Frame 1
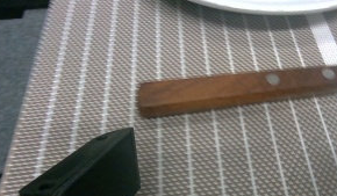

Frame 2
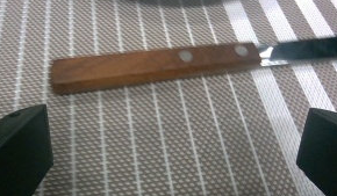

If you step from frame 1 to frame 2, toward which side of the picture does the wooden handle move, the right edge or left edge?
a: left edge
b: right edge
a
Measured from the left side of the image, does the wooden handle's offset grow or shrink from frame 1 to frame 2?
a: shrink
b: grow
a
